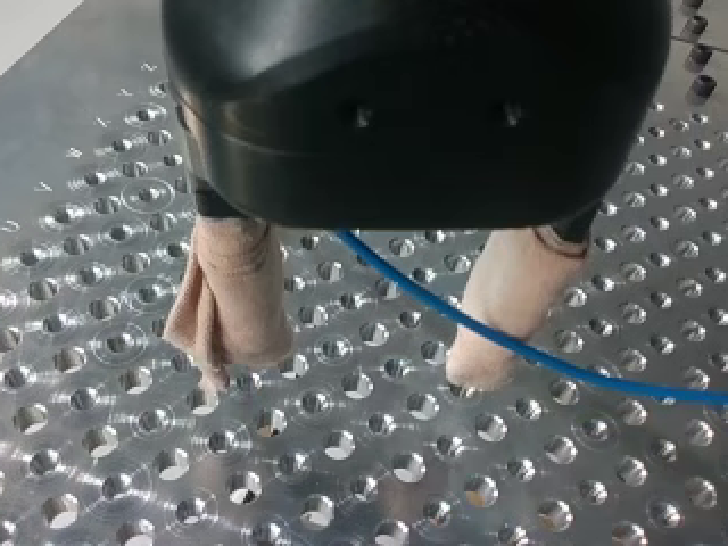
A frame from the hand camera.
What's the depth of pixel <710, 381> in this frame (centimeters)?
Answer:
Approximately 22.1cm
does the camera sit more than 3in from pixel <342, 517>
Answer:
Yep
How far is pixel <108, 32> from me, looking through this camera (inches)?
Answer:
Approximately 11.8in
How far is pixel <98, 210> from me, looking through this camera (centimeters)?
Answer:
Approximately 23.2cm
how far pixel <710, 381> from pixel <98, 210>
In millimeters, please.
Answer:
Approximately 206mm
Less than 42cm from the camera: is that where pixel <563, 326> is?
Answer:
Yep
